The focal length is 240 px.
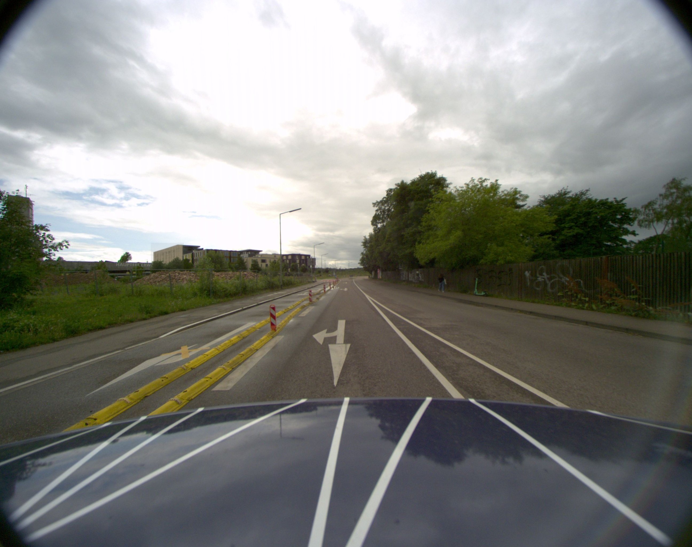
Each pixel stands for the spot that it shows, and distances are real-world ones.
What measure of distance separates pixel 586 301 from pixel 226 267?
72.5m

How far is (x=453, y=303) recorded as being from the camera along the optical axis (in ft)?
46.5

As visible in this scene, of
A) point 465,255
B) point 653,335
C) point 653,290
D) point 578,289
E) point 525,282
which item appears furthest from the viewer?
point 465,255

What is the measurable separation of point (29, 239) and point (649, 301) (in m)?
23.8

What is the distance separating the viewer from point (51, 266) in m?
11.2

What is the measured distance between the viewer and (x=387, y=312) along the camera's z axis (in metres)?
10.5

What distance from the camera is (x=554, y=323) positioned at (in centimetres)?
841

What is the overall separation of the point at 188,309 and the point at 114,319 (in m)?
3.16

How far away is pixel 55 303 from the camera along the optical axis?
13.9 meters

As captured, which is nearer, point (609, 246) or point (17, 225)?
point (17, 225)

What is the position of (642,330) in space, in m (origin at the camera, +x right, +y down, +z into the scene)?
(8.12, 1.50, 6.69)

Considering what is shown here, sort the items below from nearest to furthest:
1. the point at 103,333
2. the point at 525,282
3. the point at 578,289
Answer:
the point at 103,333 < the point at 578,289 < the point at 525,282

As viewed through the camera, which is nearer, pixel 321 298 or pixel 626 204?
pixel 321 298

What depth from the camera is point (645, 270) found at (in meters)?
7.99

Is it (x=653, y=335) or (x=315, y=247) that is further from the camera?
(x=315, y=247)

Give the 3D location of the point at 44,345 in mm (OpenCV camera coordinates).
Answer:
(-7307, 1675, 5858)

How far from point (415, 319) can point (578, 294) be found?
6450 mm

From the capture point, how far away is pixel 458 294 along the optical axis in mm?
18110

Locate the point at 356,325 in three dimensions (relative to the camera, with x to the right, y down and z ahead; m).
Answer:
(0.29, 1.61, 7.94)

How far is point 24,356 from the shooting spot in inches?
211

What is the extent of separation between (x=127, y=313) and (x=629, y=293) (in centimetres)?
1854

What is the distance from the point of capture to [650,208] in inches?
2001

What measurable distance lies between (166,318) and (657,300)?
17.1 metres
